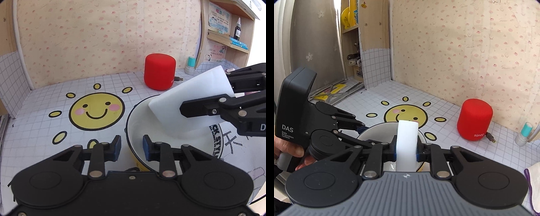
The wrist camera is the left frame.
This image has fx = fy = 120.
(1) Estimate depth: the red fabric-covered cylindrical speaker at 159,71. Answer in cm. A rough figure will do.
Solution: 27 centimeters
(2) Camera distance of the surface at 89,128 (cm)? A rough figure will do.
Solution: 21 centimeters
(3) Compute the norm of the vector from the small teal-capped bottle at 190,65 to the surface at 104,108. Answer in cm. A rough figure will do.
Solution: 33 centimeters
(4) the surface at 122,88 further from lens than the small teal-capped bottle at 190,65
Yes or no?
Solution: no
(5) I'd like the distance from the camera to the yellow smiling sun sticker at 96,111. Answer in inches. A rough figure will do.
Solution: 10 inches
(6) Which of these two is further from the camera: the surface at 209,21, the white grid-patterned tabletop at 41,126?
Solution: the surface at 209,21
